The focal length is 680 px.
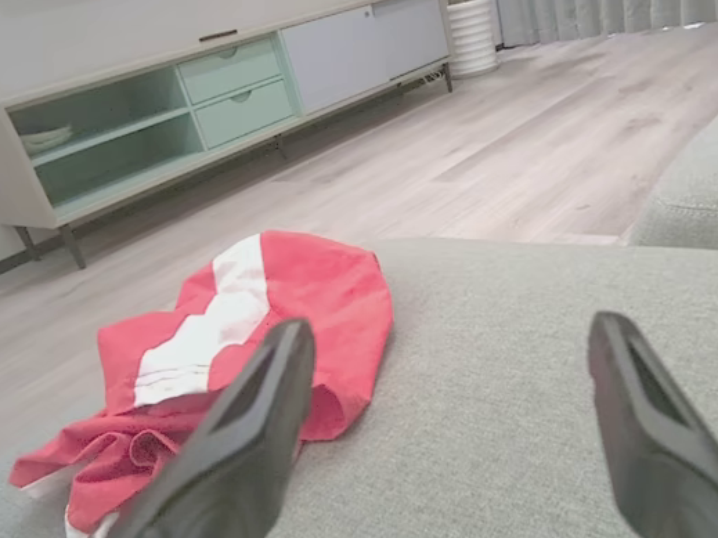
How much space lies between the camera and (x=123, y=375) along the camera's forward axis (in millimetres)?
362

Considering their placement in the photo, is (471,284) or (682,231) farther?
(682,231)

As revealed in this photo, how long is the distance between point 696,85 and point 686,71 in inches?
10.59

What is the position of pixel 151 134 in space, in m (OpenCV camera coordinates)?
(-0.683, -0.446, 2.378)

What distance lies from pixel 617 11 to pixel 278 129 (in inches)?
86.31

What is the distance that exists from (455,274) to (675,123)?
172.0 cm

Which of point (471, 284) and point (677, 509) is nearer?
point (677, 509)

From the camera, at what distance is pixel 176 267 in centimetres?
190.6

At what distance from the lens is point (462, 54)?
3.44 m

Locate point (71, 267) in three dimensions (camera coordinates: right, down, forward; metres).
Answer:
(-0.858, -0.003, 2.167)

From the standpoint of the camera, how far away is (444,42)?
10.503 ft

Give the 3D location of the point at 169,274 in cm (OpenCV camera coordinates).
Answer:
(-49.5, 1.6, 187.8)

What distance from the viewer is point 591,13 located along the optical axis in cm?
371.9

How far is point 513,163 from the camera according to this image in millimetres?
1960

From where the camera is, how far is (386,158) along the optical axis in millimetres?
2407

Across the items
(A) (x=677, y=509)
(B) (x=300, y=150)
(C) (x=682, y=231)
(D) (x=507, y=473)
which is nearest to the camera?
(A) (x=677, y=509)

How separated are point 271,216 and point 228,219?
0.17 metres

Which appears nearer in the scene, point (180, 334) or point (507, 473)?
point (507, 473)

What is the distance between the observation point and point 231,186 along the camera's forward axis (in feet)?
8.48

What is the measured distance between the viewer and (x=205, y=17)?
2.70 meters

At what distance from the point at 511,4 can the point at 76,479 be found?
13.737ft

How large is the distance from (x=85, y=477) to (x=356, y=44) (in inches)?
104.98

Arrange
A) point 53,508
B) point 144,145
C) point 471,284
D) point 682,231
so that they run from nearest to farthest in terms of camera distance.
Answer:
point 53,508
point 471,284
point 682,231
point 144,145
